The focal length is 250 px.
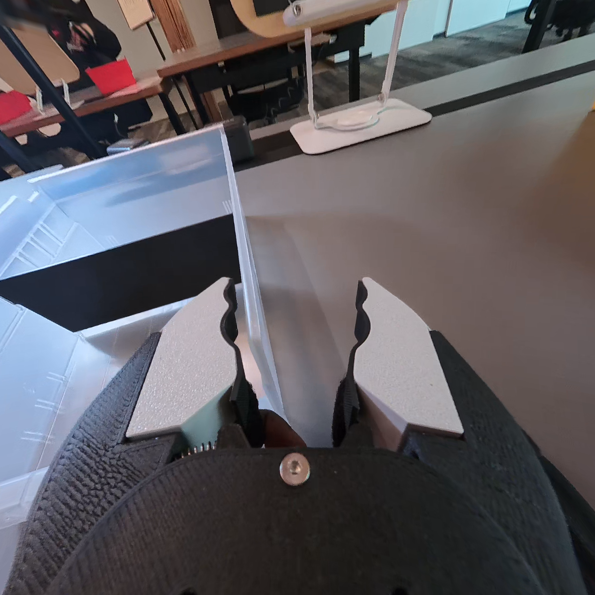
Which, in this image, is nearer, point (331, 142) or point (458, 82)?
point (331, 142)

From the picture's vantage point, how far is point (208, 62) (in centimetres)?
121.6

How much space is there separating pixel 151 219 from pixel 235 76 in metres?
1.512

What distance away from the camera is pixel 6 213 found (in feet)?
0.708

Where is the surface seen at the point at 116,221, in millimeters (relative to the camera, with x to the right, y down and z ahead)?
(-212, -89, 292)

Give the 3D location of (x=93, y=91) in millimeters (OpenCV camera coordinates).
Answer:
(-1174, -1185, 1438)

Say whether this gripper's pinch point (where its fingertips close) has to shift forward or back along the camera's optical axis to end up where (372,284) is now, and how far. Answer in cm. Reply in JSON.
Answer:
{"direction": "back", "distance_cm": 2.8}

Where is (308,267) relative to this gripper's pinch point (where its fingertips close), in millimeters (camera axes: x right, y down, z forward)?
(12, -21, 112)

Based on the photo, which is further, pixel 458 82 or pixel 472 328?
pixel 458 82

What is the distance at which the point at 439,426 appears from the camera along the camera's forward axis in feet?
0.198

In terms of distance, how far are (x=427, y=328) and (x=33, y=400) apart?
27.5 cm

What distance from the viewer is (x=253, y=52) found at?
135.8 cm

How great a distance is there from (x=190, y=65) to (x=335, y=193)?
144.9 cm

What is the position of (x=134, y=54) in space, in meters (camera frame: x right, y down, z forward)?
(-2.434, -3.646, 3.739)

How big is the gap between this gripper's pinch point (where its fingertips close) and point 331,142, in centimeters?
38.4

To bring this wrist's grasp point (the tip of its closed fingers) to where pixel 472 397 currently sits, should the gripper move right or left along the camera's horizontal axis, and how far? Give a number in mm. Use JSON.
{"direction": "right", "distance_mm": 48}

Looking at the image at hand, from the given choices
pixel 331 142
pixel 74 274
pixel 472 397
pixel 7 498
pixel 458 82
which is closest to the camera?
pixel 472 397

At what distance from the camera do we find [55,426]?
194 millimetres

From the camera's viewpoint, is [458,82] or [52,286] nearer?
[52,286]

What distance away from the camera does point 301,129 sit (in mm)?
489

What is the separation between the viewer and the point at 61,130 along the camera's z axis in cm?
138.0

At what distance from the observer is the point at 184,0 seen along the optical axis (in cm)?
435.2

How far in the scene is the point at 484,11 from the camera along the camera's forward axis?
3538 millimetres

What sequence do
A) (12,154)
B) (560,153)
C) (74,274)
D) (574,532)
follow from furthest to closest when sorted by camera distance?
(12,154) > (560,153) > (74,274) > (574,532)

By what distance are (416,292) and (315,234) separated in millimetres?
128

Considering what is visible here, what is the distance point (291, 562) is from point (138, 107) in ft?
6.184

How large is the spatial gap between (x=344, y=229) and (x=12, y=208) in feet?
1.022
